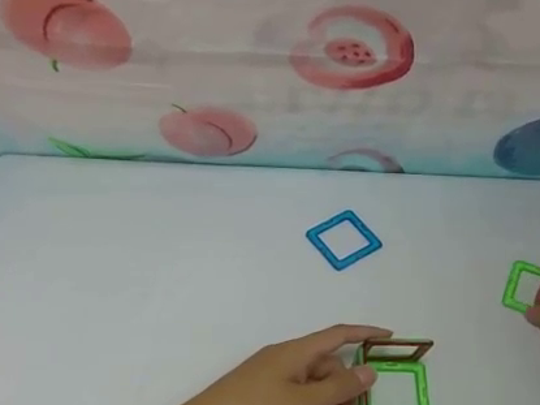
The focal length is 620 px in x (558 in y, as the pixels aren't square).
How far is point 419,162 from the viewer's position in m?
0.624

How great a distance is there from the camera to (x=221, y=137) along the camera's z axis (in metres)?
0.605

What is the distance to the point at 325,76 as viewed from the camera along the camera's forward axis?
508 mm

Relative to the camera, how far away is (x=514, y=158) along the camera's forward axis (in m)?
0.600

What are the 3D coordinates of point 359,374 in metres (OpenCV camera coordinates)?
(0.065, 0.137, 0.457)

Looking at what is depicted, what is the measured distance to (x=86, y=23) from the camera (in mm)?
473

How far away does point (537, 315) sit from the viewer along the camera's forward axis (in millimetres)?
539

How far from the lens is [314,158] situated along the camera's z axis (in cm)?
63.5

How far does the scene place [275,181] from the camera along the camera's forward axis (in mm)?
647

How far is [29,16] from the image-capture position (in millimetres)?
473
